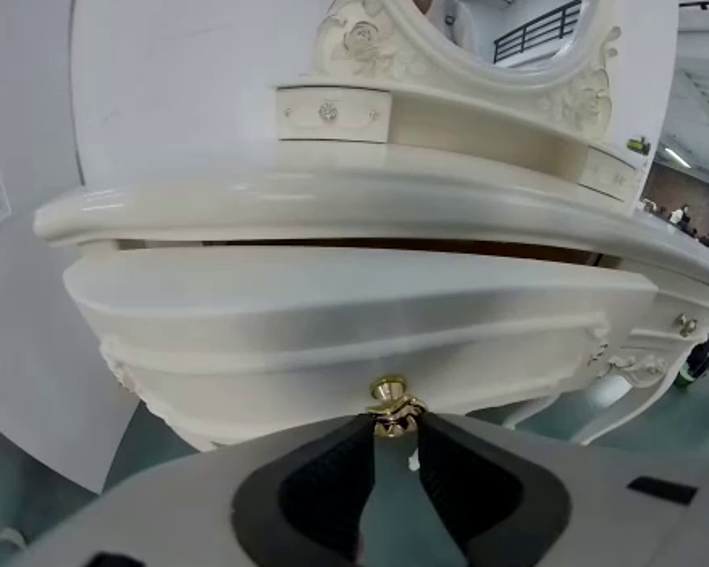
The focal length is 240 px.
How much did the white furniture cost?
Can't tell from the photo.
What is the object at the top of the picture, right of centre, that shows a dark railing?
It is a mirror in a carved, cream-coloured frame.
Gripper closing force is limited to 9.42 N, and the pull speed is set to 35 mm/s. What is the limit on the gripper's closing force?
9.42 N
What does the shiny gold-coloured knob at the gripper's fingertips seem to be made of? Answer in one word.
Metal
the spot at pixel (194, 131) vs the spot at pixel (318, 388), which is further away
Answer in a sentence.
Out of the spot at pixel (194, 131) and the spot at pixel (318, 388), the one further from the camera is the spot at pixel (194, 131).
